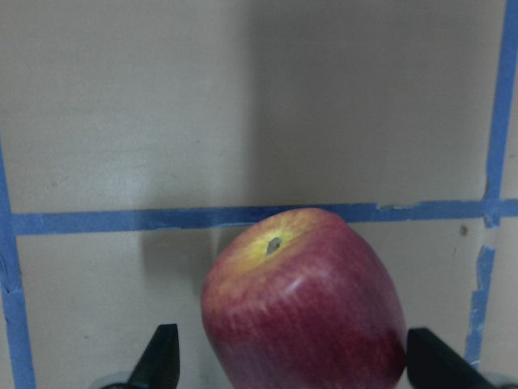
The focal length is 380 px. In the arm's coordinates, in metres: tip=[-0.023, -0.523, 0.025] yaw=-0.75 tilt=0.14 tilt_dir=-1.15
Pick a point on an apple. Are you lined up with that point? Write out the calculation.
Apple: at (303, 314)
Spot straight below the gripper: (290, 330)
Error right in the picture ≈ -0.001 m
Error up in the picture ≈ 0.022 m
Picture right, in the arm's axes = (cos(yaw), sin(yaw)) = (cos(-0.75), sin(-0.75)) = (0.732, -0.682)
Picture up, in the arm's axes = (-sin(yaw), cos(yaw)) = (0.682, 0.732)
Move = error right × picture right + error up × picture up = -0.001 × (0.732, -0.682) + 0.022 × (0.682, 0.732) = (0.014, 0.017) m
Target = tip + move = (-0.023, -0.523) + (0.014, 0.017) = (-0.009, -0.506) m
Length of the move = √(0.014² + 0.017²) = 0.022 m
Lined up (within 0.02 m)? 0.022 ≥ 0.02, so no
